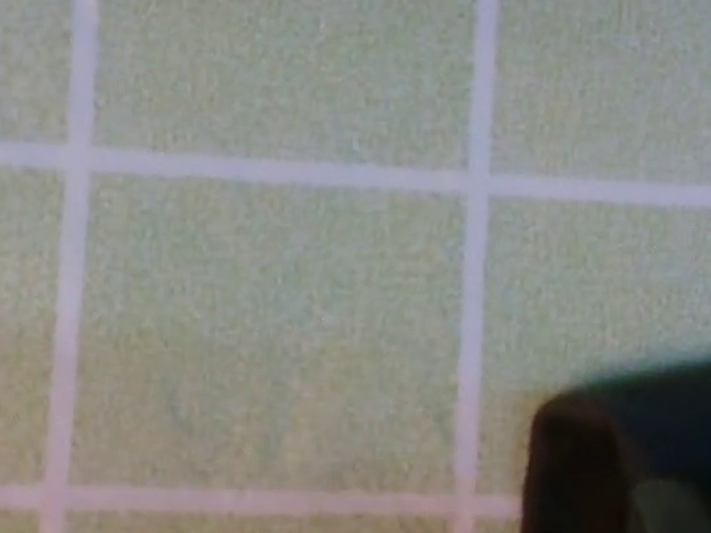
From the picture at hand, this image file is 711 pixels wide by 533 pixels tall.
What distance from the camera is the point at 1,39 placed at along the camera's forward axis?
13.6 cm

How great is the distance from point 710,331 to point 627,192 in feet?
0.066

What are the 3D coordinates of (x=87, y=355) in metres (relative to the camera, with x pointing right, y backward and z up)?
(-0.031, -0.138, -0.010)

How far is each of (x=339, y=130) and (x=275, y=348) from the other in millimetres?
27

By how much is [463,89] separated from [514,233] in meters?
0.019

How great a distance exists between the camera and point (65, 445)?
0.137m

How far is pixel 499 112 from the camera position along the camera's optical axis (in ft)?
0.478

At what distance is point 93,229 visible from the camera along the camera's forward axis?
13.8cm

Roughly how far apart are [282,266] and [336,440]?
2.2 centimetres

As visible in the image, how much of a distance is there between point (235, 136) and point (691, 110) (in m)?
0.057

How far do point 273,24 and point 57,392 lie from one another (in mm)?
50

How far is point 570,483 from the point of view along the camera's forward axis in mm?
141

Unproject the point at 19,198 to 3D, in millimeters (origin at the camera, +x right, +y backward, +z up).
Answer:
(-38, -136, 8)

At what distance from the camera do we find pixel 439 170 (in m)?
0.145

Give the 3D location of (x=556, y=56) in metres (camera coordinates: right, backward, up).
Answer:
(0.025, -0.147, 0.026)

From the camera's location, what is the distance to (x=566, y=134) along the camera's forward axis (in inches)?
5.78

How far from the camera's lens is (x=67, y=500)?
0.136 meters

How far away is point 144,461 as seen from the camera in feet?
0.452
